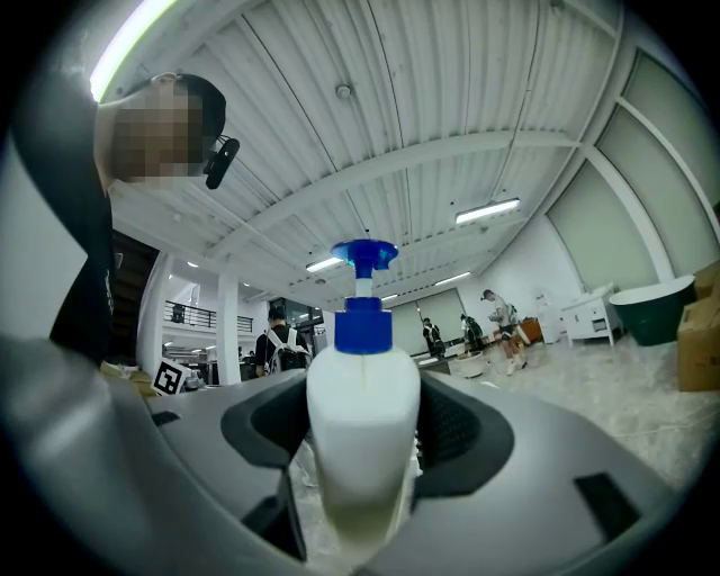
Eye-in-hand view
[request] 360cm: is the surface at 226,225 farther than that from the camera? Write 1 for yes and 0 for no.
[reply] 0
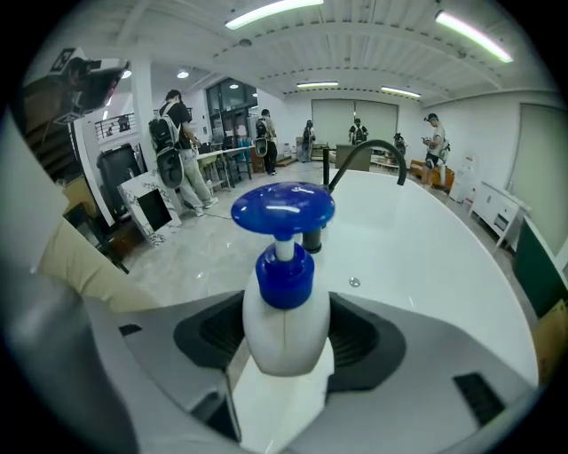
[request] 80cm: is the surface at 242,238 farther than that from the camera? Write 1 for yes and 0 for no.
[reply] 1
